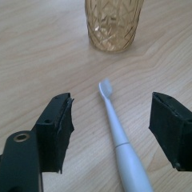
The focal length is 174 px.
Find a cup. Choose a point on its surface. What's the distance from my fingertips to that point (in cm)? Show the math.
Where the fingertips would meet: pixel (108, 107), depth ≈ 11.4 cm
Cup: pixel (113, 24), depth ≈ 21.5 cm
Forward = object depth − fingertip depth = 21.5 − 11.4 = 10.1 cm
Right of the fingertips ≈ 1.4 cm
Down from the fingertips ≈ -9.6 cm
Distance = √(forward² + right² + down²) = √(10.1² + 1.4² + (-9.6)²) = 14.0 cm
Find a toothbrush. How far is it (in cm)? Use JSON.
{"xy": [116, 128], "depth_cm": 18.9}
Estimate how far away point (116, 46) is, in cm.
24.8
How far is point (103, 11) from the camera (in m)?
0.203
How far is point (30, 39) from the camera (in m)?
0.281
